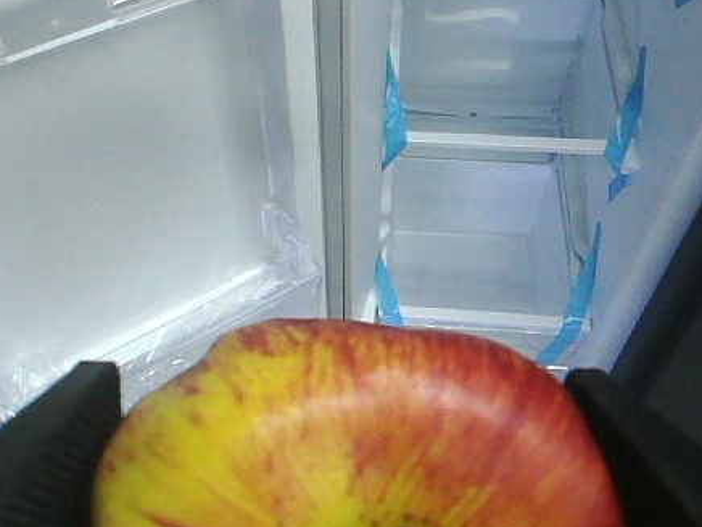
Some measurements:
Question: How much distance separates the camera from the spot at [224, 323]?
Answer: Looking through the camera, the spot at [224, 323] is about 63.7 cm away.

Question: How far does the camera sit from the fridge @ [493, 234]?
Answer: The camera is separated from the fridge @ [493, 234] by 122.3 cm.

Question: What's the depth of the apple @ [364, 427] in this frame?
Answer: The apple @ [364, 427] appears at a camera distance of 9.3 cm.

Question: Between the spot at [335, 195] and the door @ [76, 186], which is further from where the shot was taken?
Answer: Of the pair the door @ [76, 186] and the spot at [335, 195], the one farther out is the spot at [335, 195].

Question: The spot at [332, 345] further away than the spot at [491, 174]? True or false?
Answer: false

Question: The spot at [412, 248]: more than 51 cm from the lens or not? True or false?
Answer: true

Question: Find the distance between the spot at [562, 100] and the camera.
Answer: In this image, the depth of the spot at [562, 100] is roughly 108.0 cm.

